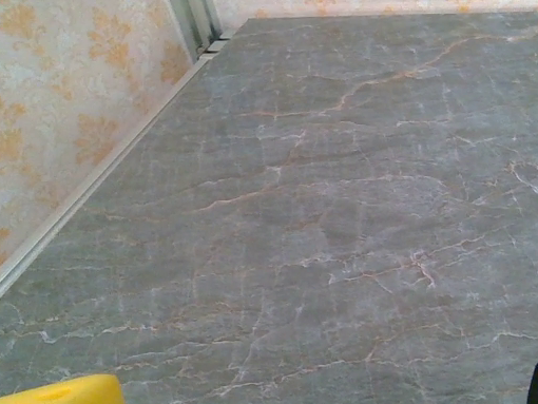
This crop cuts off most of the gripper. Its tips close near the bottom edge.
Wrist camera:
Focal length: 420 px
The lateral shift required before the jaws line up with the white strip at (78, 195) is seven inches left.
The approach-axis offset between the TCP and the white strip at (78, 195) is eight inches.
